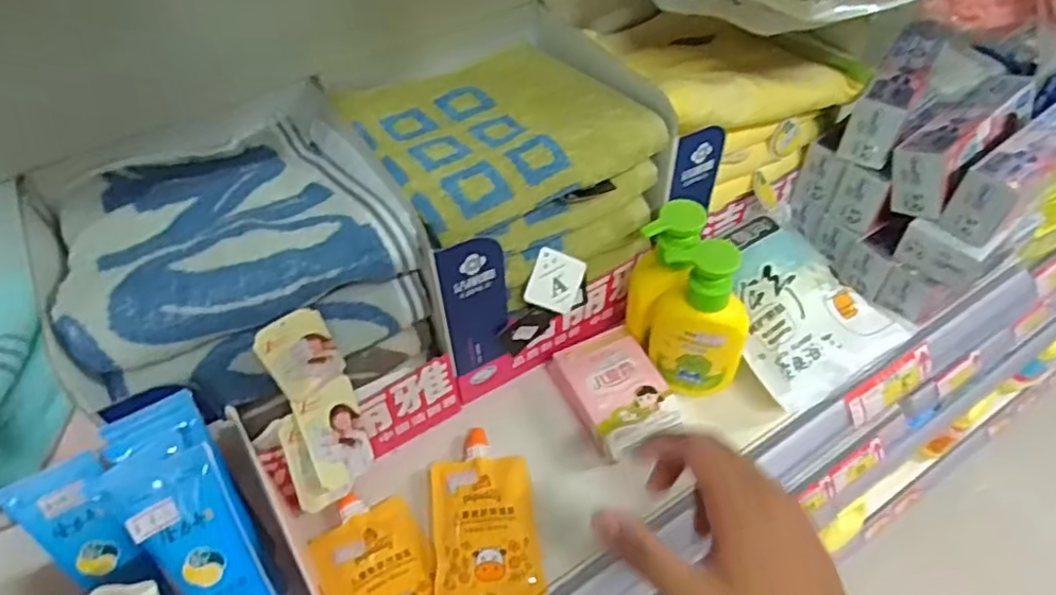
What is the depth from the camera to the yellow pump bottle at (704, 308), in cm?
49.0
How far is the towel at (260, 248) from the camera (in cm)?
44.5
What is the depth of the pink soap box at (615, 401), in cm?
52.4
